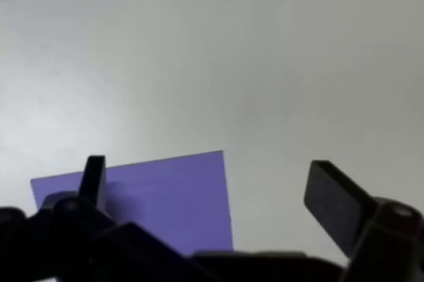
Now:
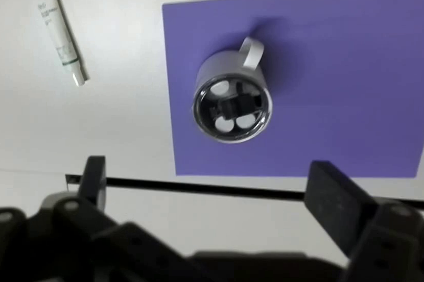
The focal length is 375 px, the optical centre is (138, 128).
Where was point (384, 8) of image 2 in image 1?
[183, 170]
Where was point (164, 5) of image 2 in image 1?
[32, 180]
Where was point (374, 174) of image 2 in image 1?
hidden
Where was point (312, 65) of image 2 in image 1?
[146, 210]
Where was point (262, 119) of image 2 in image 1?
hidden
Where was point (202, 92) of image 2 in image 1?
hidden
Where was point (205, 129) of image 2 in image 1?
hidden
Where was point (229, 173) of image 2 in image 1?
out of view
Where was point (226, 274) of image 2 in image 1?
on the gripper
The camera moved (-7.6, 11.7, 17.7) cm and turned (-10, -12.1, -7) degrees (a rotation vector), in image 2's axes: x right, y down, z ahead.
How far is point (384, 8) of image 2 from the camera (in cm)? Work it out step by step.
Same point in image 1: (183, 170)
Lens distortion: small
With the camera's turn undone = (183, 170) rotated by (10, 12.1, 7) degrees = (264, 115)
Shift in x = 264 - 384 = -120 px
Pixels from centre = 264 - 138 = 126 px
Depth = (focal length * move right - pixels from centre * move ahead) / shift = (375 * (-7.6) - 126 * 17.7) / (-120) = (-2850 - 2230.2) / (-120) = -5080.2 / (-120) = 42.3 cm
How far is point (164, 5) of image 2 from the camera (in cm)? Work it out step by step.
Same point in image 1: (32, 180)
Lens distortion: small
With the camera's turn undone = (32, 180) rotated by (10, 12.1, 7) degrees = (113, 105)
Shift in y = 105 - 5 = 100 px
Pixels from centre = 105 - 128 = -23 px
Depth = (focal length * move down - pixels from centre * move ahead) / shift = (375 * 11.7 - (-23) * 17.7) / 100 = (4387.5 - (-407.1)) / 100 = 4794.6 / 100 = 47.9 cm
